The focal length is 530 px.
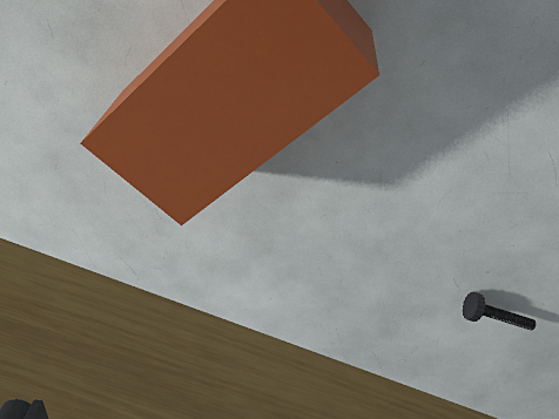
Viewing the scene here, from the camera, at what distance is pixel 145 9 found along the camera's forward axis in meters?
0.264

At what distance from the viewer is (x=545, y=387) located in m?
0.412

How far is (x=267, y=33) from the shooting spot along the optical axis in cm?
20.7

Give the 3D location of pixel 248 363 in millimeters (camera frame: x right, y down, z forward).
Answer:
(-44, 222, 778)

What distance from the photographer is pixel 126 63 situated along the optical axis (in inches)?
11.10

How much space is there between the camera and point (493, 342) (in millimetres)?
386

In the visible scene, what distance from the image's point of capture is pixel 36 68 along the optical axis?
0.946ft

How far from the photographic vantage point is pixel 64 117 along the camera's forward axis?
305mm

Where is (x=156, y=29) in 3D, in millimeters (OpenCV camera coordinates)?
(-63, -92, 269)

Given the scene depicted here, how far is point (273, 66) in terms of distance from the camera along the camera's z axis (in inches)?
8.47

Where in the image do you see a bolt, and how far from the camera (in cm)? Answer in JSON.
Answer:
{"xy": [478, 309], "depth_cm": 34.3}

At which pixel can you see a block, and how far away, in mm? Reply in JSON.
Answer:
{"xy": [237, 83], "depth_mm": 221}
